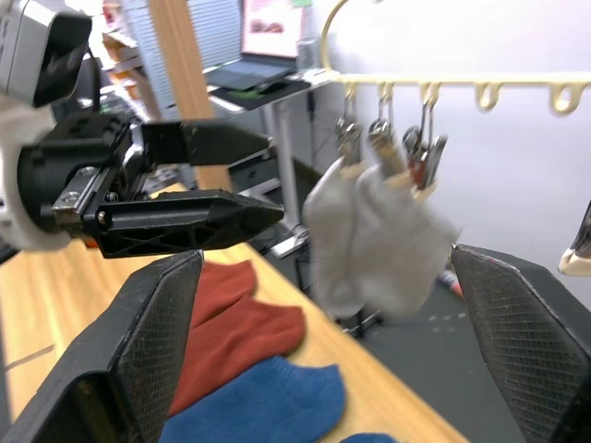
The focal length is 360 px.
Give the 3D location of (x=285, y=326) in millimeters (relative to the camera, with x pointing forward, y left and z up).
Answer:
(352, 11, -99)

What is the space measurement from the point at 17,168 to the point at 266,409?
0.798 ft

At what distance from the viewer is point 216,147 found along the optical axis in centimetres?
21.4

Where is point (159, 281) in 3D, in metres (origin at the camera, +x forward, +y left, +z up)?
(0.077, 0.029, -0.012)

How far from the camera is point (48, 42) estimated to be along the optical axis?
0.433 ft

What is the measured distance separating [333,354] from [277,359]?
0.053 metres

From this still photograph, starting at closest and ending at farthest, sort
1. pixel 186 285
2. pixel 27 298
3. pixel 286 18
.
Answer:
pixel 186 285 → pixel 27 298 → pixel 286 18

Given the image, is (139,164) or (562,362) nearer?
(562,362)

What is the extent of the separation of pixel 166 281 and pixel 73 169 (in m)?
0.107

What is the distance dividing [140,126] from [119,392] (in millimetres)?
162

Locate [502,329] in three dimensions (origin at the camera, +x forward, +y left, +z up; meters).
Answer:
(0.079, -0.046, -0.023)

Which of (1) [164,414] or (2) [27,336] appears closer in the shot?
(1) [164,414]

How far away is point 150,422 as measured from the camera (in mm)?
69

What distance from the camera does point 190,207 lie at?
145 millimetres

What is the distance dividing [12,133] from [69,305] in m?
0.330

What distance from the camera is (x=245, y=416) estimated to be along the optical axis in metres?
0.292

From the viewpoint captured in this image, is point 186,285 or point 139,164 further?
point 139,164

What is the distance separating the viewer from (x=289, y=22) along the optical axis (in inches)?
42.69

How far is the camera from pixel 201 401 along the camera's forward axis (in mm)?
305

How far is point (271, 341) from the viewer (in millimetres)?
336

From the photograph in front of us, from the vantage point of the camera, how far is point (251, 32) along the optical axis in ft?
4.104

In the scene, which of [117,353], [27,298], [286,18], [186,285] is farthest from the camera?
[286,18]
